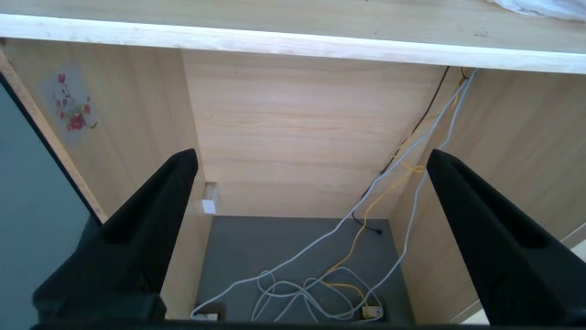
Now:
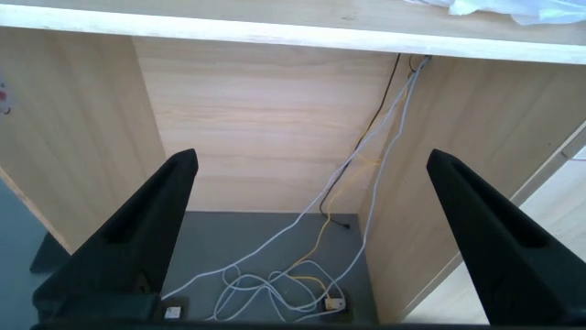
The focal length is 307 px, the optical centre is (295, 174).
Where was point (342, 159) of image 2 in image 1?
[381, 165]
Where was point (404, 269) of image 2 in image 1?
[450, 279]
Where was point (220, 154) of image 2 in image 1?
[257, 160]
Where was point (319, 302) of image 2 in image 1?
[356, 310]
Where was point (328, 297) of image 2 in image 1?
[366, 305]
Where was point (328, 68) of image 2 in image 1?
[376, 74]
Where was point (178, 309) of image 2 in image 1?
[214, 316]
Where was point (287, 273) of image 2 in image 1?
[322, 280]
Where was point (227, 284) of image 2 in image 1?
[263, 291]
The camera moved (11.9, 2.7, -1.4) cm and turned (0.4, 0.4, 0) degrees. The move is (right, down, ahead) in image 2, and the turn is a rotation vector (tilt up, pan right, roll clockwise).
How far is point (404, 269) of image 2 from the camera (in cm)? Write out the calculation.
Match in image 1: (450, 279)
Lens distortion: small
Without the rotation = (450, 279) rotated by (-0.4, -0.4, 0) degrees = (448, 281)
Parallax in x = 448 - 404 = 44 px
Pixels from centre = 448 - 295 = 153 px
Depth = (focal length * move right - pixels from centre * move ahead) / parallax = (307 * 11.9 - 153 * (-1.4)) / 44 = (3653.3 - (-214.2)) / 44 = 3867.5 / 44 = 87.9 cm
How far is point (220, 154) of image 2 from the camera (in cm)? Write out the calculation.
Match in image 1: (257, 160)
Lens distortion: small
Without the rotation = (257, 160) rotated by (-0.4, -0.4, 0) degrees = (255, 162)
Parallax in x = 255 - 220 = 35 px
Pixels from centre = 255 - 295 = -40 px
Depth = (focal length * move right - pixels from centre * move ahead) / parallax = (307 * 11.9 - (-40) * (-1.4)) / 35 = (3653.3 - 56) / 35 = 3597.3 / 35 = 102.8 cm
